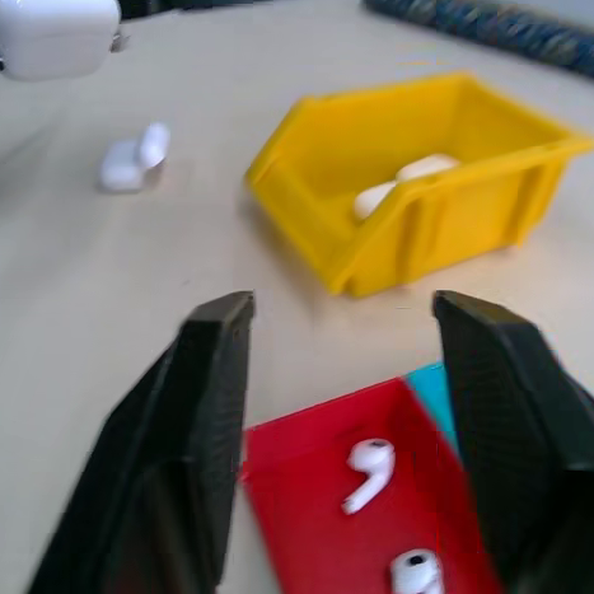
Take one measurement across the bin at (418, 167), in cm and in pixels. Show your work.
True size ≈ 19.1 cm
Opposite edges: (273, 218), (554, 121)
Size in pixels = √((554 − 273)² + (218 − 121)²) = 297 px
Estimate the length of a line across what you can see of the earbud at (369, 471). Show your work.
True size ≈ 2.7 cm
Opposite edges: (365, 504), (374, 439)
Size in pixels = √((374 − 365)² + (504 − 439)²) = 66 px
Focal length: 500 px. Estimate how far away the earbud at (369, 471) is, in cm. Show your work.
Depth = focal length × true size ÷ size in pixels = 500 × 2.7 ÷ 66 = 20.5 cm
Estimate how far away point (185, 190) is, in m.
0.39
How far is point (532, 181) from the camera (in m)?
0.29
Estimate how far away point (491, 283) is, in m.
0.32
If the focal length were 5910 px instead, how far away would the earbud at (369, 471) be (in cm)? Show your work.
Depth = focal length × true size ÷ size in pixels = 5910 × 2.7 ÷ 66 = 241.8 cm
